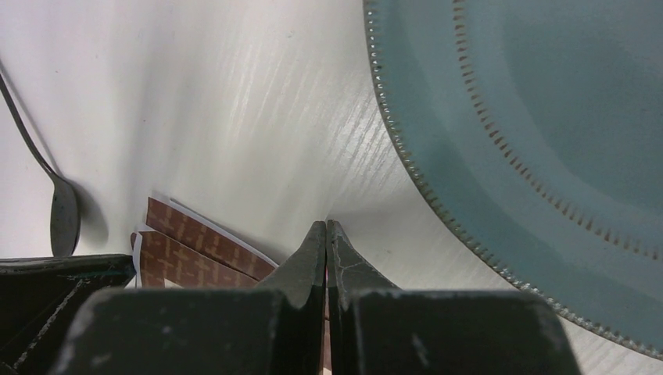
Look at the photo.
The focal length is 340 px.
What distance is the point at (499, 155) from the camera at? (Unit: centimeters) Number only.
10.9
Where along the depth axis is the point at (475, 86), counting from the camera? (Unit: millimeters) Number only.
109
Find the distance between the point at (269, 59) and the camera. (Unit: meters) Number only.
0.146
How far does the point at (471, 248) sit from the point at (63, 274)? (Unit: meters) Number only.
0.191
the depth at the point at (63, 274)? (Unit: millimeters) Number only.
168
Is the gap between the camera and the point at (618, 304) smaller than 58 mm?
no
